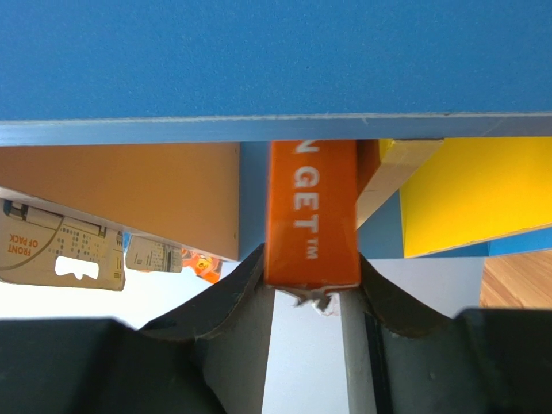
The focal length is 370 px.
Is the orange razor box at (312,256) positioned less than 3 centimeters from the arm's fingertips?
=> no
